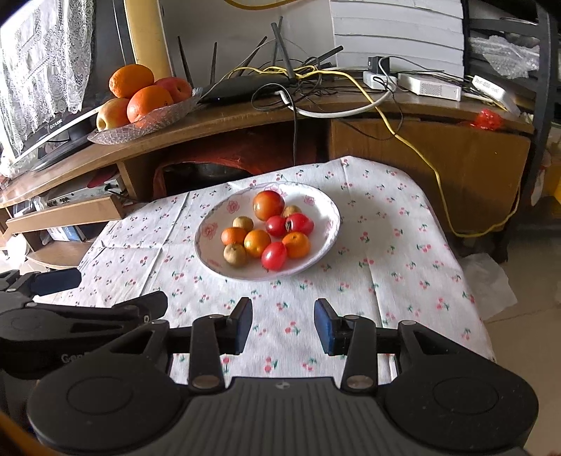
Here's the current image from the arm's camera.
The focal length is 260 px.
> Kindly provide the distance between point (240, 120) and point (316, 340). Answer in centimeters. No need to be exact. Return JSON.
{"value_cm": 33}
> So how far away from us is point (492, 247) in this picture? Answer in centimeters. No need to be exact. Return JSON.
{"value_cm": 57}
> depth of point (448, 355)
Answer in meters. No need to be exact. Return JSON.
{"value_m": 0.06}
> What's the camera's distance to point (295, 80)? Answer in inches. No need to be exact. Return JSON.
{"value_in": 18}
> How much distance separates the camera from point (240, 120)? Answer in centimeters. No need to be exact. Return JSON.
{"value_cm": 38}
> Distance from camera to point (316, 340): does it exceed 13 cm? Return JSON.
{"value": true}
